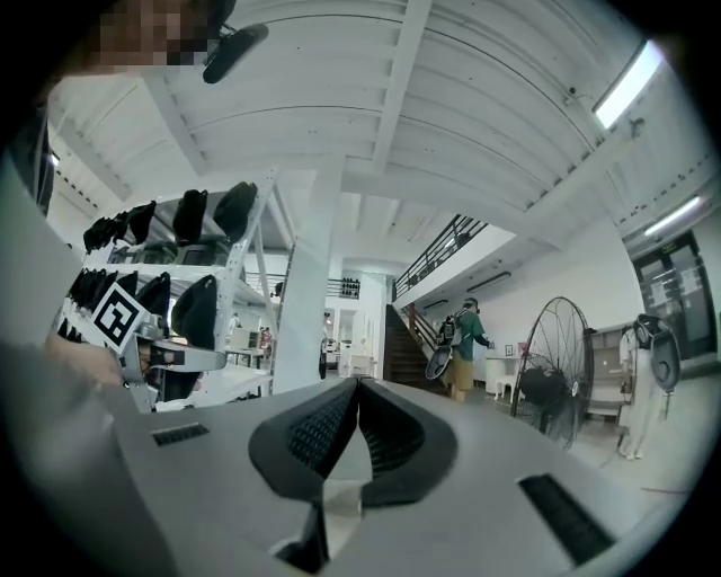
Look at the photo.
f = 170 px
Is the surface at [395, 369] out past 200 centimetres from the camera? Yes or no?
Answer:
Yes
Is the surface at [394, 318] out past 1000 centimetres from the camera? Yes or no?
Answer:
No
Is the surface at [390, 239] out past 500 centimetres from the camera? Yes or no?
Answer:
Yes
